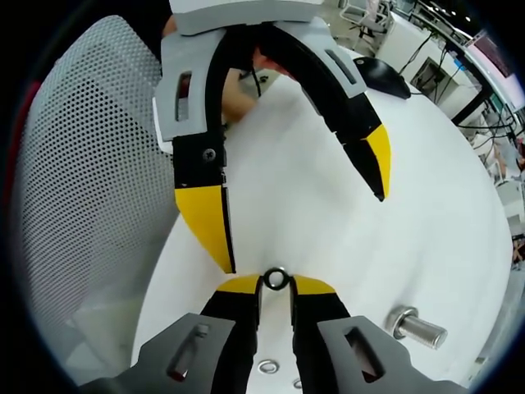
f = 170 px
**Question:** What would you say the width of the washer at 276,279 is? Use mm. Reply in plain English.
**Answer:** The width across the washer at 276,279 works out to 18 mm.

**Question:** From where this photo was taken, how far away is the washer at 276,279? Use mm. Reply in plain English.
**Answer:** In camera coordinates, the washer at 276,279 has a depth of 121 mm.

